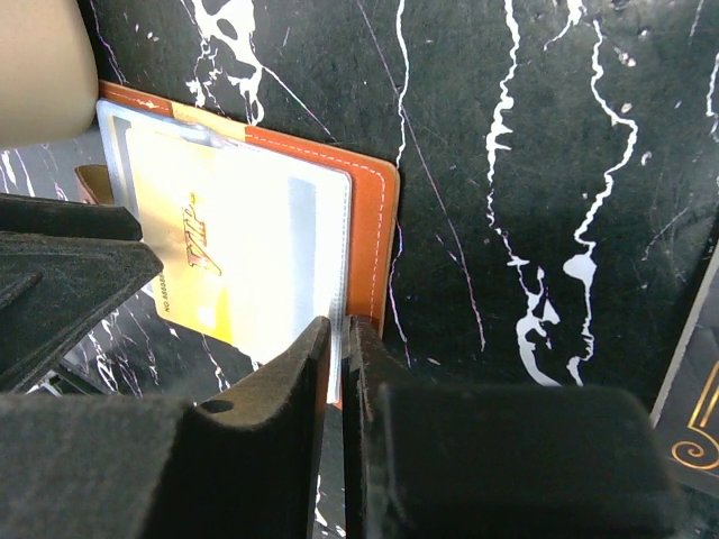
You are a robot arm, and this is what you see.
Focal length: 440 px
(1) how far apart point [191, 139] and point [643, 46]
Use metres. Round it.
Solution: Just about 0.14 m.
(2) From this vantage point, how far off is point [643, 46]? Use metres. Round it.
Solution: That's 0.08 m.
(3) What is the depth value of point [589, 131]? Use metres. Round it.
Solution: 0.09 m, roughly.
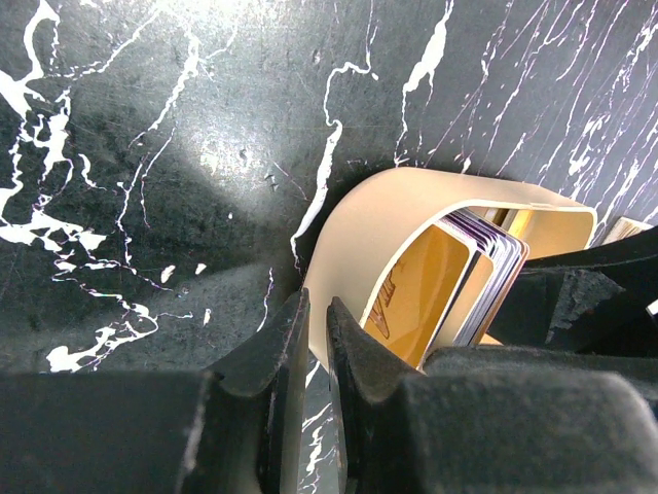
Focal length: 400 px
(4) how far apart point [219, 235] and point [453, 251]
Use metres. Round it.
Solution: Just about 0.08 m.
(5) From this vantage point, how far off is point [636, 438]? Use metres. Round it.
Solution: That's 0.03 m.
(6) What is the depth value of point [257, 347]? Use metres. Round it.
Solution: 0.09 m, roughly.
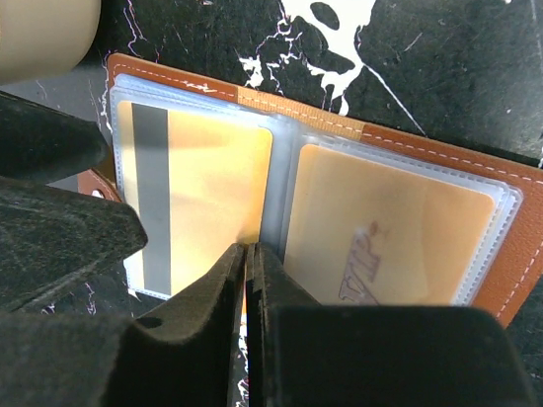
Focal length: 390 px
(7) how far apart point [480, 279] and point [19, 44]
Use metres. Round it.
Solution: Just about 0.16 m.
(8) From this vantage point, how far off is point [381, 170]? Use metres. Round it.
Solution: That's 0.12 m.
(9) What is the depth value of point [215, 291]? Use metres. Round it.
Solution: 0.09 m, roughly.
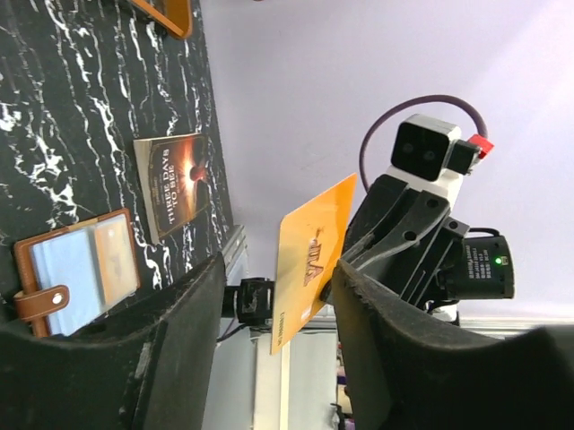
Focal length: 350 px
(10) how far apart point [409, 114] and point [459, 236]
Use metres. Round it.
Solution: Just about 0.57 m.
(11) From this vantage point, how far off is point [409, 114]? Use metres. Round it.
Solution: That's 0.76 m.
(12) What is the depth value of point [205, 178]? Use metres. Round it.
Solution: 0.68 m, roughly.
